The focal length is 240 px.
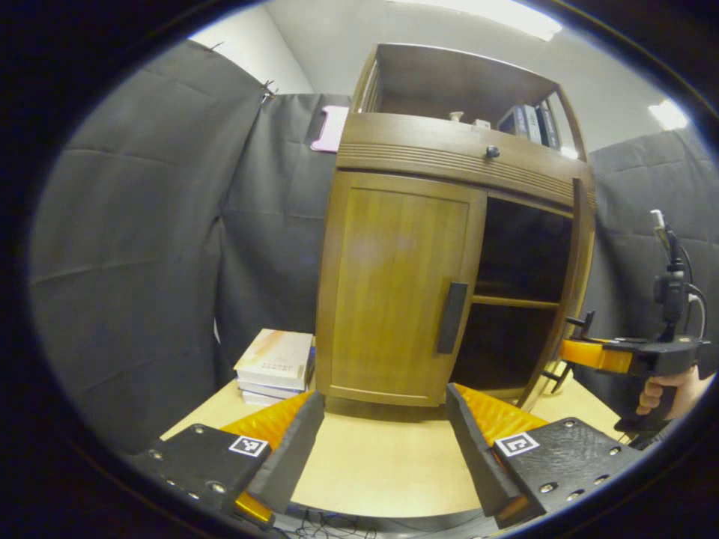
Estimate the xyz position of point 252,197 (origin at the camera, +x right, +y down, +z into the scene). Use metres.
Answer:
(-0.478, -0.360, 0.941)

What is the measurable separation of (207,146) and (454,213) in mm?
985

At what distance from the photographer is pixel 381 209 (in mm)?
417

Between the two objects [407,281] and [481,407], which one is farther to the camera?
[407,281]

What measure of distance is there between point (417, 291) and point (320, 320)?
20.0 cm

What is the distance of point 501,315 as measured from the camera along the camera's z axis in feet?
2.493

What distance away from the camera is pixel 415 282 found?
42.8 centimetres

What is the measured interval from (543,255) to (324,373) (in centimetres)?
72.1

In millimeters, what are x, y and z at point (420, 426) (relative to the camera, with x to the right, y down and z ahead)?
(145, 459, 475)

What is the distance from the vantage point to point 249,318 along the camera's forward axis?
3.218 feet

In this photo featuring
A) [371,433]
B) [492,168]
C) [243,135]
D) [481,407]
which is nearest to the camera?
[481,407]

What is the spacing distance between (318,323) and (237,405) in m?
0.377

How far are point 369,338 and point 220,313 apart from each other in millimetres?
835

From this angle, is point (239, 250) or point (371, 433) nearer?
point (371, 433)

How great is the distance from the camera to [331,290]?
1.480 ft

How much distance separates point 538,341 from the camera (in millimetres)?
517

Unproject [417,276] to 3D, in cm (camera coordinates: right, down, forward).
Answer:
(10.6, 1.5, 42.6)

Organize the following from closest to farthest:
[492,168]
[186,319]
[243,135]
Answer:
[492,168] < [186,319] < [243,135]

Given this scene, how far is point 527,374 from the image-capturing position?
0.524m

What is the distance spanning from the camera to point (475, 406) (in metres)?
0.106

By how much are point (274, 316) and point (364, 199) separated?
793mm

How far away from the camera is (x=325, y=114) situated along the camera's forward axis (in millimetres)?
941
